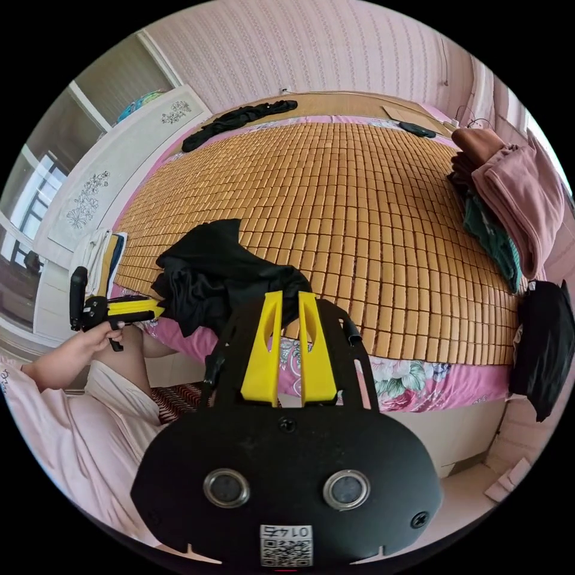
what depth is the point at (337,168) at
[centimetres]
Roughly 36.5 centimetres

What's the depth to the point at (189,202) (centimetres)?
Roughly 46.3 centimetres

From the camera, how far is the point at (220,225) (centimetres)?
Roughly 35.9 centimetres

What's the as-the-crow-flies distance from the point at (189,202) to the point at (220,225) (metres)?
Roughly 0.251 metres

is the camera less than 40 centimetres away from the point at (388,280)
Yes

